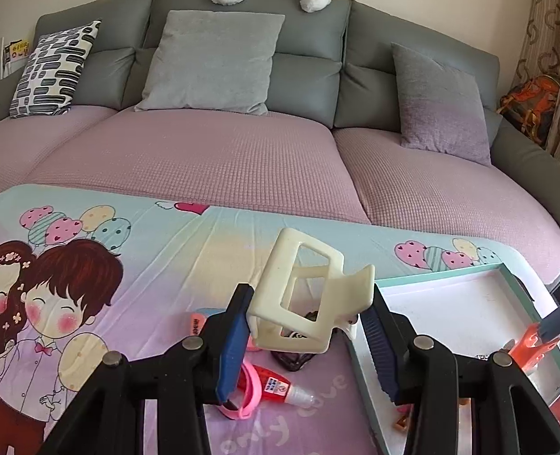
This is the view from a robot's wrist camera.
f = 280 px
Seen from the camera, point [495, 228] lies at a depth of 49.3 cm.
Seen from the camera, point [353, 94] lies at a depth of 85.6 cm.
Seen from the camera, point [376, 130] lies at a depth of 85.7 cm.
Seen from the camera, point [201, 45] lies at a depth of 67.8 cm.
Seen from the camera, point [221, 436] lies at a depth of 17.7 cm.
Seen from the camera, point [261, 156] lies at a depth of 55.2 cm.
